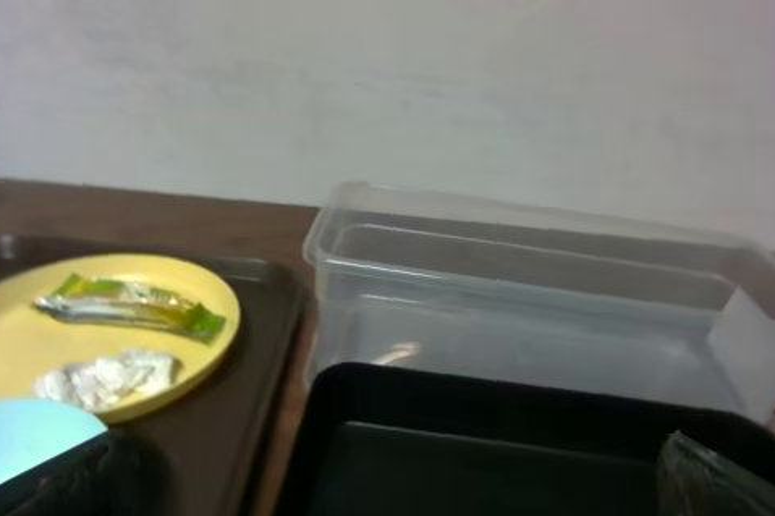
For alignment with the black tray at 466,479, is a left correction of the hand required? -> no
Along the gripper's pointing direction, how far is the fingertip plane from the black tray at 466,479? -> Approx. 15.5 cm.
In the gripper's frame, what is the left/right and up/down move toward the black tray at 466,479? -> Right: 4.4 cm, down: 15.1 cm.
